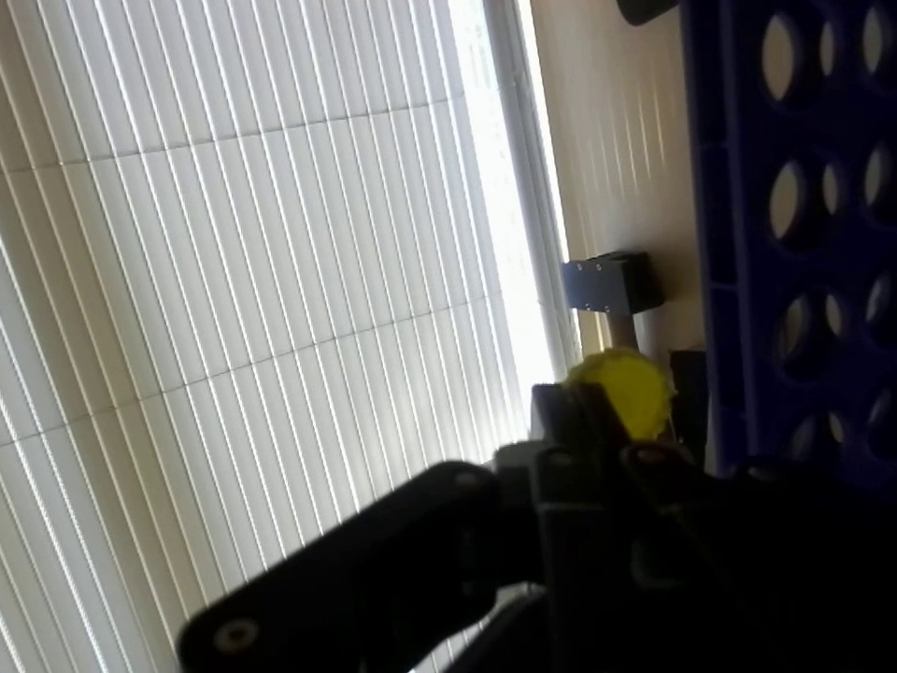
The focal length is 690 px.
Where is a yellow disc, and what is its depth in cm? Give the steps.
Pixel: (617, 367)
Opposite edges: (589, 356), (667, 421)
Apparent size = sqrt((667 - 589)^2 + (421 - 356)^2) = 102 px
Physical size: about 2.5 cm
Depth = focal length * physical size / apparent size = 690 * 2.5 / 102 = 16.9 cm
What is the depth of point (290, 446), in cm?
68.5
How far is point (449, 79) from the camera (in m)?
0.679
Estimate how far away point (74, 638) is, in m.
0.641
